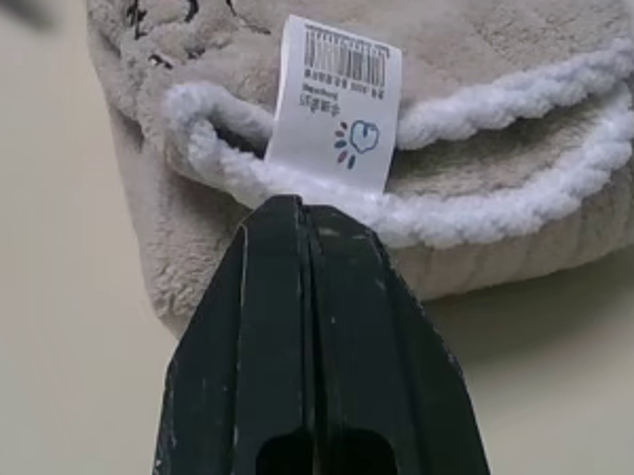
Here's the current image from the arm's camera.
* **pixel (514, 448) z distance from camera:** 7 in.
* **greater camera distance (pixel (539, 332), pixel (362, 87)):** Pixel (539, 332).
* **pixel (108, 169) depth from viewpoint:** 8 in.
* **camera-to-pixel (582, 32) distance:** 7 in.
